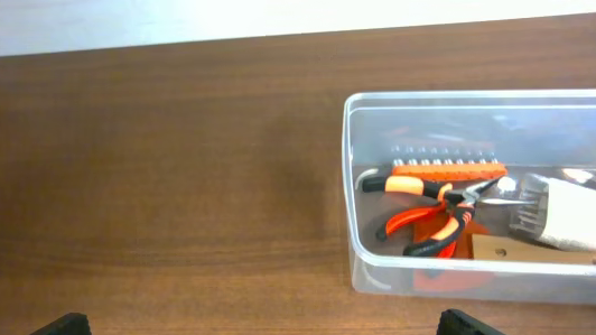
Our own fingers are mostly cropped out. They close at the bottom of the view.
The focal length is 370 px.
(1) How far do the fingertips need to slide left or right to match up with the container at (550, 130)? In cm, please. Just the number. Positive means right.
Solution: 29.6
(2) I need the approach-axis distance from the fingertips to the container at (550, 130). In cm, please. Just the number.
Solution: 30.0
